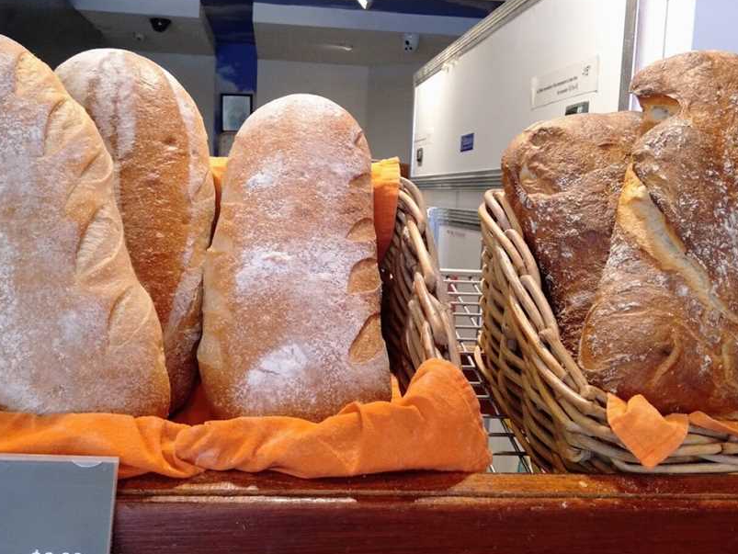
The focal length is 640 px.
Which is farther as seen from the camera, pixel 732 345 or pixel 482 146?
pixel 482 146

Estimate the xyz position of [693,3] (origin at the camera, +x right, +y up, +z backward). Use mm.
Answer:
(632, 533, -1253)

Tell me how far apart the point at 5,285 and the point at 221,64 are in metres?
6.95

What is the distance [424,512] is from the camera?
1.71ft

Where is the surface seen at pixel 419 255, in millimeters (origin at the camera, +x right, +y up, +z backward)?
(66, 27, -830)

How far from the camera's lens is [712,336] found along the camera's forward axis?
0.68 metres

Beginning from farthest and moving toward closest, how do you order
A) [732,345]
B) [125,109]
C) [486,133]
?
[486,133], [125,109], [732,345]

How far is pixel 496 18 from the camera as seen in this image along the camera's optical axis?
299 centimetres

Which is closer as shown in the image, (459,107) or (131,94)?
(131,94)

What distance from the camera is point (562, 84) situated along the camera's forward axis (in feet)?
7.30

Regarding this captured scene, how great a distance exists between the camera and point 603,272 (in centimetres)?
76

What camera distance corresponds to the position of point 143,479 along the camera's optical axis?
52 cm

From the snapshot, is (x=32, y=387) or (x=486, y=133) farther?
(x=486, y=133)

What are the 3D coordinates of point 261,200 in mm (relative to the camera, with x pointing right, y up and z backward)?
(-131, 93, -776)

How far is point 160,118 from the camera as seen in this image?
85 cm

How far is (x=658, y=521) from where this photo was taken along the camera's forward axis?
1.80 ft

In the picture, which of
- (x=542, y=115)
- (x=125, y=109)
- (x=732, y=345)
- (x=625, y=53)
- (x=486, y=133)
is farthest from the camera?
(x=486, y=133)

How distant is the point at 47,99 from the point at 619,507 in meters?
0.68

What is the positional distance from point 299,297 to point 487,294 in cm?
35

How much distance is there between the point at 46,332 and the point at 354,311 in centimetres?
32

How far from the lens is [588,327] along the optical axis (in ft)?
2.34

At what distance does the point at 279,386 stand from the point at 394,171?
395 millimetres

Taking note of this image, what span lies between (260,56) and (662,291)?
270 inches
